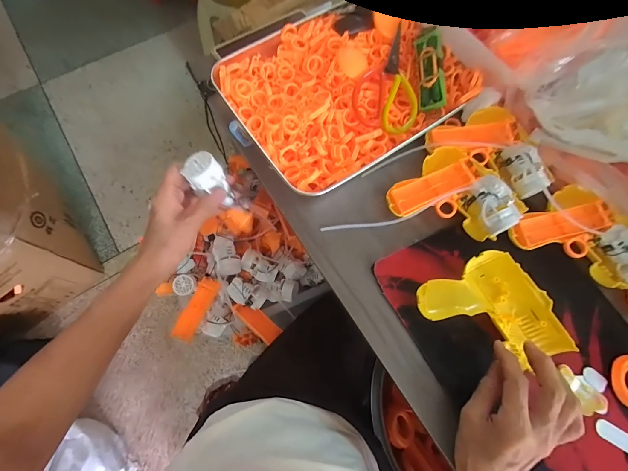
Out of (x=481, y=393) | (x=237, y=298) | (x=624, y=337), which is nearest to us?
(x=481, y=393)

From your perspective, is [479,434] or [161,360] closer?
[479,434]

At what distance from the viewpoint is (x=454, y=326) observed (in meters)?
0.364

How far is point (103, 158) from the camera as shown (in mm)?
1259

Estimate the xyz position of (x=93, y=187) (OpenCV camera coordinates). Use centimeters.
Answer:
(-86.6, -19.0, 120.7)

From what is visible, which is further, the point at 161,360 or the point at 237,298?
the point at 161,360

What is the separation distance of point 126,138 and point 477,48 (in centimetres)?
133.8

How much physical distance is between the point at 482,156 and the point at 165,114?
1.267 meters

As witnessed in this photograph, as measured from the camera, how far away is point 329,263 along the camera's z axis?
0.386 metres

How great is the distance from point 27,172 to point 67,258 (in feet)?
0.888

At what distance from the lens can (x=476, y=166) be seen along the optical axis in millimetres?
387

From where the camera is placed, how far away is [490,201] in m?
0.367

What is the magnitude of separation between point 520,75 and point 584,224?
20.2cm

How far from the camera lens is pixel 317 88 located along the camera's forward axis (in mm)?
426

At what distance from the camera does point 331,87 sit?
0.423 meters

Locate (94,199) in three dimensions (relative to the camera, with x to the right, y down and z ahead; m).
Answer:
(-0.847, -0.137, 1.185)

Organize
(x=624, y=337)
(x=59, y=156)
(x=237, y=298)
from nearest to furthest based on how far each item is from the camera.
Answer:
1. (x=624, y=337)
2. (x=237, y=298)
3. (x=59, y=156)

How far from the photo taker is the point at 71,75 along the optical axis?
144.7 cm

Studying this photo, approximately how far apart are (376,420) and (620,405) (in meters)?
0.295

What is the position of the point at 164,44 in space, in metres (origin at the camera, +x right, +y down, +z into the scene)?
(-0.624, -0.799, 1.285)

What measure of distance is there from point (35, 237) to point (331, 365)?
900mm

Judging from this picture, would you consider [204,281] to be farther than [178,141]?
No

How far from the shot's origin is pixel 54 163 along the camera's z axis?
120.1 cm
